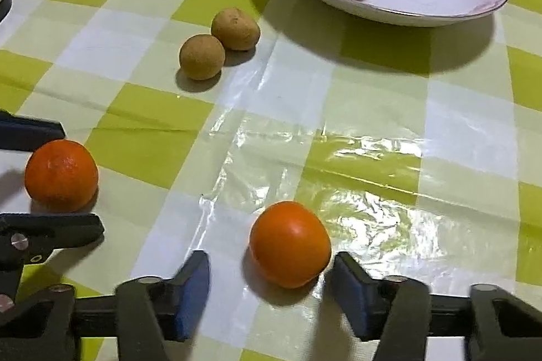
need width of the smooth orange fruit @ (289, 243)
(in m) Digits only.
0.029
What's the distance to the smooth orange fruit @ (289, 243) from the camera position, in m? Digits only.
0.134
